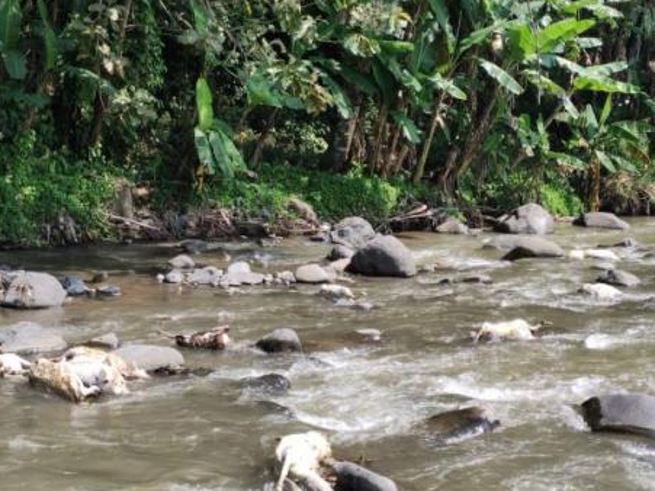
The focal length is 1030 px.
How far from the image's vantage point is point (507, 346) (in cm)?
769

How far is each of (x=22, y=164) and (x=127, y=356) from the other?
6.63m

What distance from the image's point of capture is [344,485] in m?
4.60

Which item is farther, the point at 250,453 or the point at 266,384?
the point at 266,384

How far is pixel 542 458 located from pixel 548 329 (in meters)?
3.34

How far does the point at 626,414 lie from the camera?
222 inches

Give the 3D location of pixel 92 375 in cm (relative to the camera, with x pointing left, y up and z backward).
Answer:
(143, -79, -623)

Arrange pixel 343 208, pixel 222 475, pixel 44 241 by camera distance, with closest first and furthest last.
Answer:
pixel 222 475 < pixel 44 241 < pixel 343 208

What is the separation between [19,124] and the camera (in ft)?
42.4

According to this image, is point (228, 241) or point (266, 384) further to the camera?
point (228, 241)

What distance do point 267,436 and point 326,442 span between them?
53 cm

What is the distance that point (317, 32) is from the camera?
47.3 ft

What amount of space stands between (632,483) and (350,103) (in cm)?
1128

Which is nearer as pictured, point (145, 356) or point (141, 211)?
point (145, 356)

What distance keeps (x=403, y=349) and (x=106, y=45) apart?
5.88m

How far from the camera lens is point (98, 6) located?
449 inches

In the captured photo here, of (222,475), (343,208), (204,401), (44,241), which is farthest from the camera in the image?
(343,208)

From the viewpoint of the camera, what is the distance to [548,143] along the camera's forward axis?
18380mm

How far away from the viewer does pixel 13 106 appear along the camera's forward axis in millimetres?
12851

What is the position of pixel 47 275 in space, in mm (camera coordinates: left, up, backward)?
(2586, -275, -9467)

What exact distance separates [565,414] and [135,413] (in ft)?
8.11

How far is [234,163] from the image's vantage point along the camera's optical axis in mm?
13516

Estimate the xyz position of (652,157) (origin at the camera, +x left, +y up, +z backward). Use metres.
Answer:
(-6.46, 1.75, -20.40)
